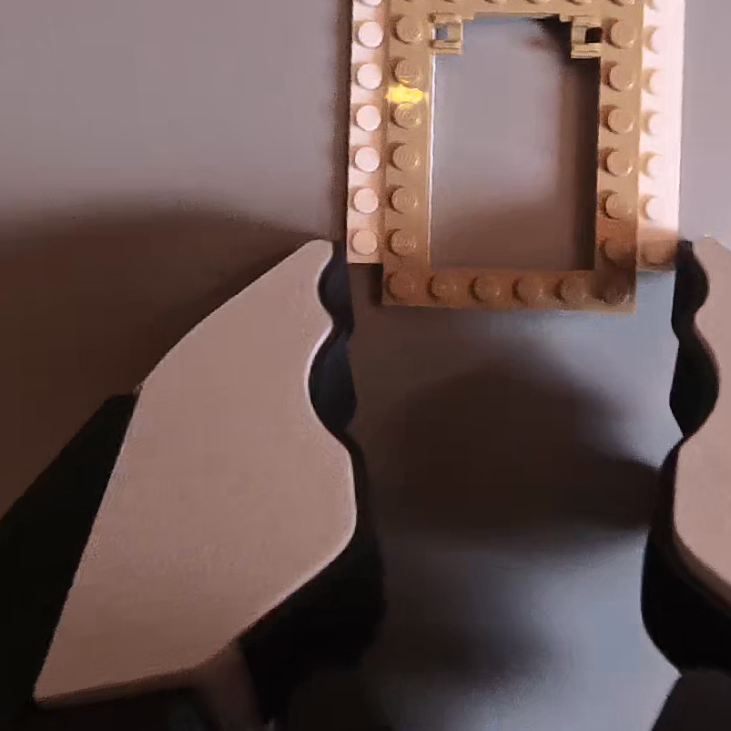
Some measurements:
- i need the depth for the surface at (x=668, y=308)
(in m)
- The surface at (x=668, y=308) sits about 0.136 meters away.
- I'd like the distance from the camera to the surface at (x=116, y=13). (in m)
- 0.155 meters, roughly.
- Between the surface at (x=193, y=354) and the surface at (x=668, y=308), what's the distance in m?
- Roughly 0.088 meters in a straight line.
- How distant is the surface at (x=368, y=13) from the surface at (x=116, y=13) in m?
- Roughly 0.052 meters.
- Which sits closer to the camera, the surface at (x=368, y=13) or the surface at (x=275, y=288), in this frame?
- Pretty sure it's the surface at (x=275, y=288).
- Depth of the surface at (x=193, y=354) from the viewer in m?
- It's 0.104 meters away.
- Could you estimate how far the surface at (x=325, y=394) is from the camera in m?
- Roughly 0.101 meters from the viewpoint.
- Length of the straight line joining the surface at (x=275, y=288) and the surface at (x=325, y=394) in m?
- Around 0.023 meters.
